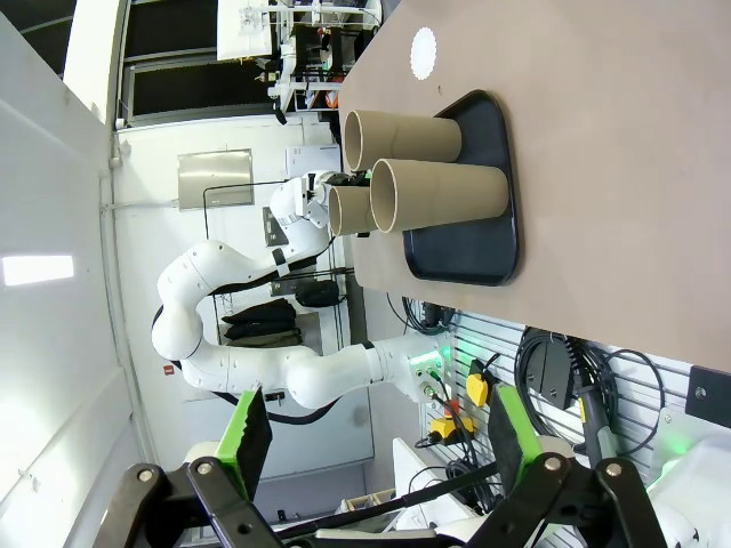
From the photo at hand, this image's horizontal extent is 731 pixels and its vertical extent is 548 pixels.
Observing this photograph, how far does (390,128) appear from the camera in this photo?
52.0cm

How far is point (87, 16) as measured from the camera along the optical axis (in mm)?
3068

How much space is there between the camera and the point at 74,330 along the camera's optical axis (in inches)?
103.32

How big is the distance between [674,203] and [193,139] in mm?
4407

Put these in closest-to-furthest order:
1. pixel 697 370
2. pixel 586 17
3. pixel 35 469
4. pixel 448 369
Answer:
pixel 586 17, pixel 697 370, pixel 448 369, pixel 35 469

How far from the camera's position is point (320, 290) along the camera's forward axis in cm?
396.5

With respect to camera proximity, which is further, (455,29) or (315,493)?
(315,493)

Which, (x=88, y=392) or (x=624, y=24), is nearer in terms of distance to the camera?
(x=624, y=24)

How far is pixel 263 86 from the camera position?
420.2cm

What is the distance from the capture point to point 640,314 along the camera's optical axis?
32.2 cm

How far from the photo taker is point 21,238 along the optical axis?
6.371 feet

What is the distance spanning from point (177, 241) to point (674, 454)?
4.23 metres

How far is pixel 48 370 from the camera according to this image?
210.2 cm

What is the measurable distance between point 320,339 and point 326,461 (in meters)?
1.37

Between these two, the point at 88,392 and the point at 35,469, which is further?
the point at 88,392

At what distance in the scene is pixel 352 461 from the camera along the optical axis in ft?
14.37

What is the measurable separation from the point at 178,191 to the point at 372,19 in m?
2.50

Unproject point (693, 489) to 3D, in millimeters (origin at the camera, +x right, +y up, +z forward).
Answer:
(332, -206, 287)

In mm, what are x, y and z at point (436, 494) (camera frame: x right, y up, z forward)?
(118, -350, 629)

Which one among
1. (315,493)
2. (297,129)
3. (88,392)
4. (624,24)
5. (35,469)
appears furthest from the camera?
(315,493)

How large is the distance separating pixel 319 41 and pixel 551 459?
3487 millimetres

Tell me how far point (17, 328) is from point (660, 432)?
9.195ft

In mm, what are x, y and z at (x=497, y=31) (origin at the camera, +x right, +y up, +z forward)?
(167, 326, 442)
